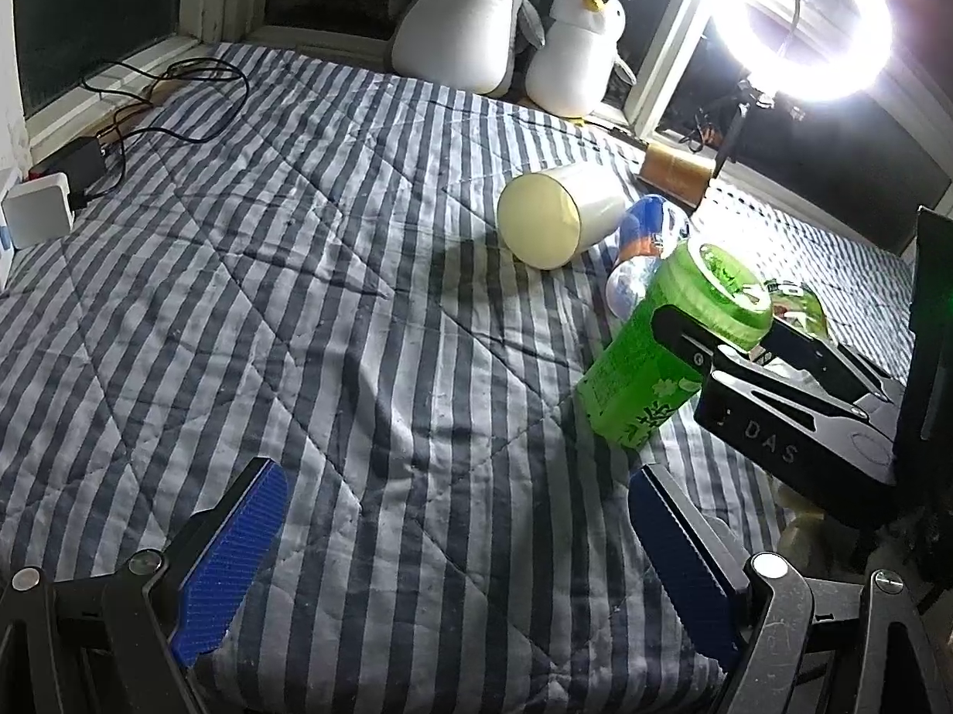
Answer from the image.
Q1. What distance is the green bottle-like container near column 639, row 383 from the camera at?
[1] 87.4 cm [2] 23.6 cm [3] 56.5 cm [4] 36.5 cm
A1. 2

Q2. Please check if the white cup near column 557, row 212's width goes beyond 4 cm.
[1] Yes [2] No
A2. 1

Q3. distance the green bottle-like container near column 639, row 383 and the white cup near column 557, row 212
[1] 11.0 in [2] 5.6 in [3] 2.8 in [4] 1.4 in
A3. 2

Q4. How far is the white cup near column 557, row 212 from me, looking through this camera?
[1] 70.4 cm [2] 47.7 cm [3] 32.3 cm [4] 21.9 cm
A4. 3

